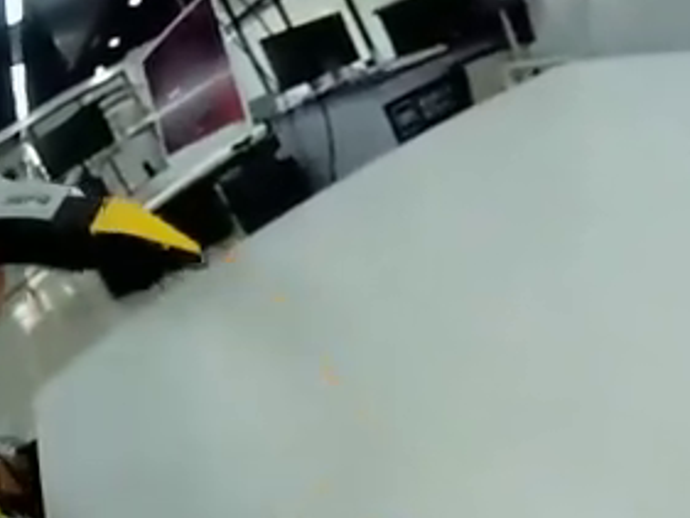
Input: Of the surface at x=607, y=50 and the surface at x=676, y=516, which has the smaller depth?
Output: surface at x=676, y=516
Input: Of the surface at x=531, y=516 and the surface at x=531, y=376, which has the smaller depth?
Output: surface at x=531, y=516
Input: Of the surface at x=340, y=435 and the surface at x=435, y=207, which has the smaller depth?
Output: surface at x=340, y=435
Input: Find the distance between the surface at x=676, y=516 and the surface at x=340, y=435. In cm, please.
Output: 17.0
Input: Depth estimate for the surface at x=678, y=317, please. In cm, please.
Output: 22.8
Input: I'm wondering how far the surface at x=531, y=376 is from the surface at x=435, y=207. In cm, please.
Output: 28.2
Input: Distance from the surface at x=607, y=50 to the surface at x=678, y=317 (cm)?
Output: 212.0
